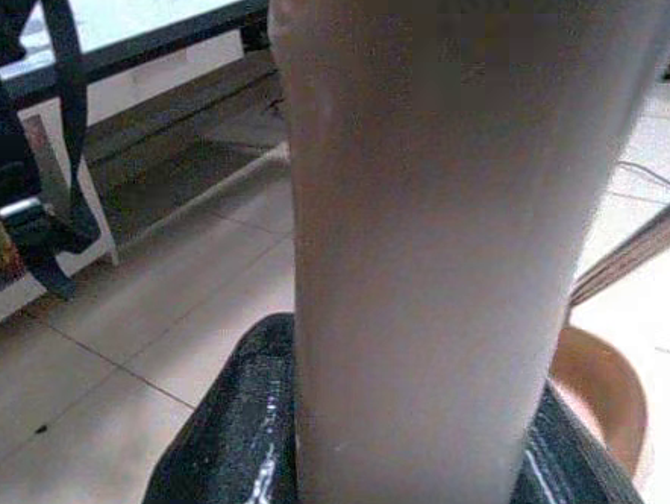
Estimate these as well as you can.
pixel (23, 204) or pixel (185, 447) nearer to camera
pixel (185, 447)
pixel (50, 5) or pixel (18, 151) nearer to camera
pixel (18, 151)
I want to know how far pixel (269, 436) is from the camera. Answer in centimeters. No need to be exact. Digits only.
6
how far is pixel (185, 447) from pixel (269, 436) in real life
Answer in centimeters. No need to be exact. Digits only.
1
